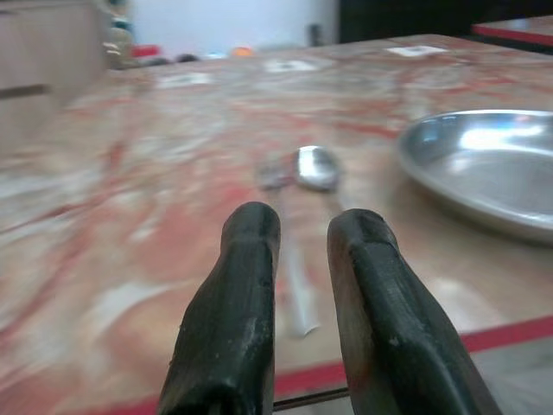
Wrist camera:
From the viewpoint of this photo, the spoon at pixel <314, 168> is 29.6 centimetres away.
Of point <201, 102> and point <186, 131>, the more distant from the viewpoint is point <201, 102>.
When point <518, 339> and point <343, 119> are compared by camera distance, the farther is point <343, 119>.
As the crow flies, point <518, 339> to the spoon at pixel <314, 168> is 18.0 centimetres.
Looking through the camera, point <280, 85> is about 61.2 centimetres away.
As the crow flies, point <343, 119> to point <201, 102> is 24.5 centimetres.
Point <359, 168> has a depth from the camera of 32.0 centimetres.
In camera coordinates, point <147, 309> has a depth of 19.9 centimetres.
